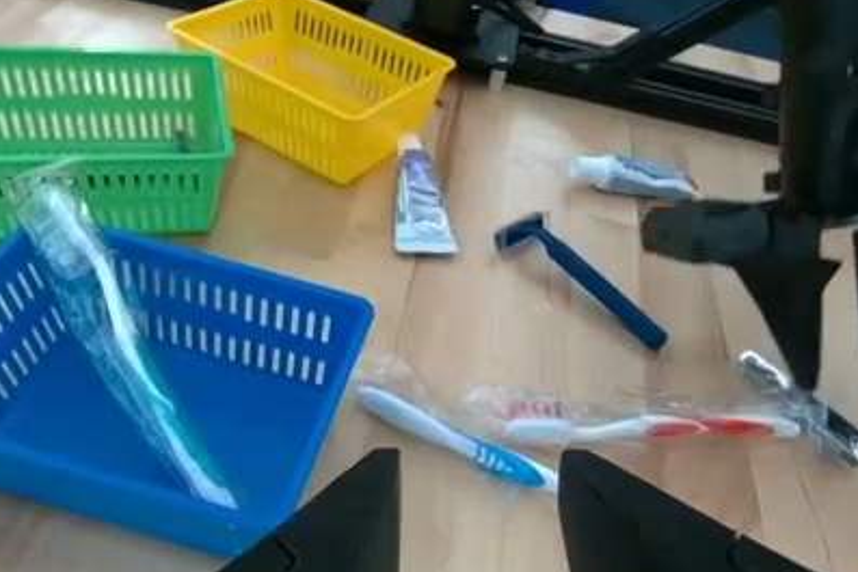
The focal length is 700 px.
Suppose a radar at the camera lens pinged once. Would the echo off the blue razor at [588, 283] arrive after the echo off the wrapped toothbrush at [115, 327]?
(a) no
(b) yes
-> (b)
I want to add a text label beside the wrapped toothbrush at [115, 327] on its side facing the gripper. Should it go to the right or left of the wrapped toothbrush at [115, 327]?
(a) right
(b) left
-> (a)
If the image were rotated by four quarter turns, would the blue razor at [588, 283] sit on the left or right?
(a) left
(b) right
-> (b)
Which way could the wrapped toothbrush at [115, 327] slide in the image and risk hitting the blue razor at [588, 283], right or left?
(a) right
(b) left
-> (a)
